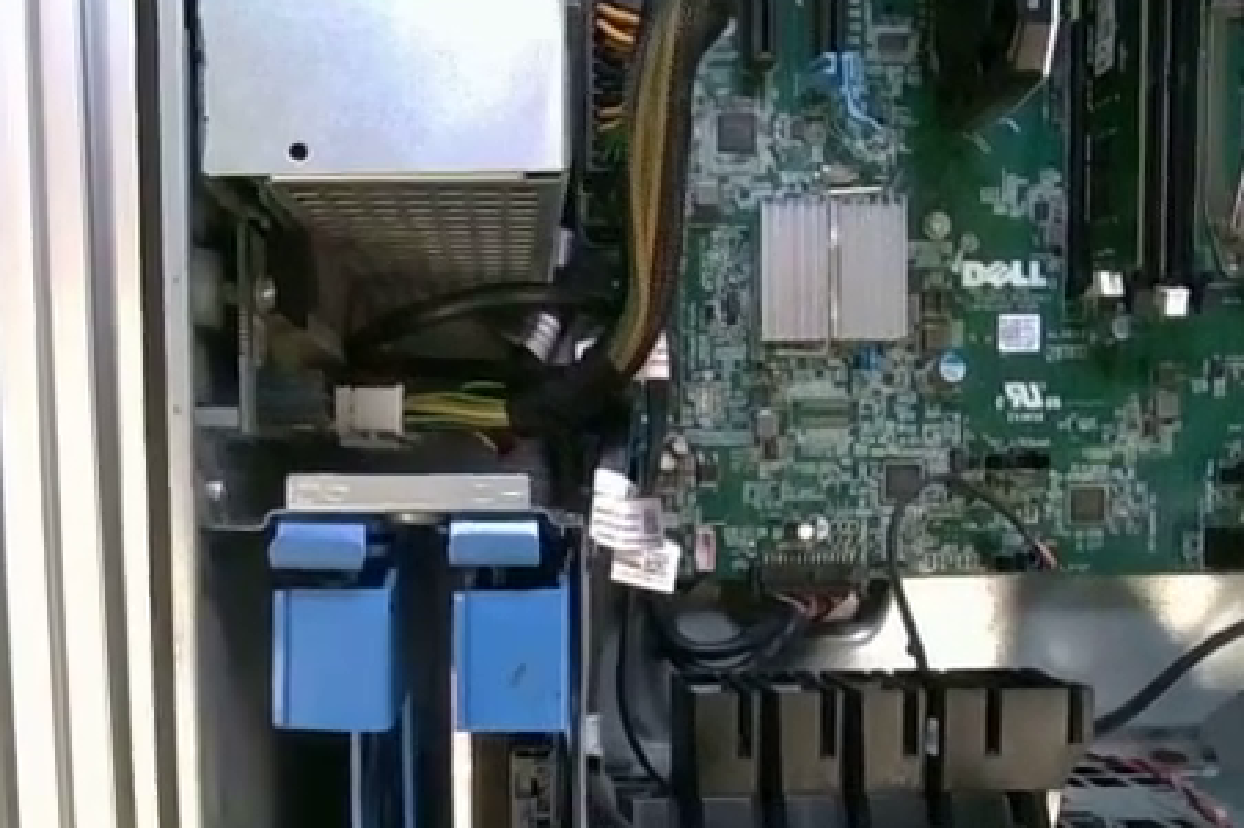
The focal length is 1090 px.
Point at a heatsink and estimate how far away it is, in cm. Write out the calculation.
Pixel: (832, 254)
Endpoints: (831, 193), (837, 342)
Apparent size = √((837 - 831)² + (342 - 193)²) = 149 px
Actual size ≈ 4.5 cm
Distance = focal length · actual size / apparent size = 1090 · 4.5 / 149 = 32.9 cm
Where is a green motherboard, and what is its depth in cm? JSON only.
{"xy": [1217, 436], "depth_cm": 33.5}
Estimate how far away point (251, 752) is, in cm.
21.2
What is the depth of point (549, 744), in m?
0.207
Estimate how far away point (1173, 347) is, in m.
0.334
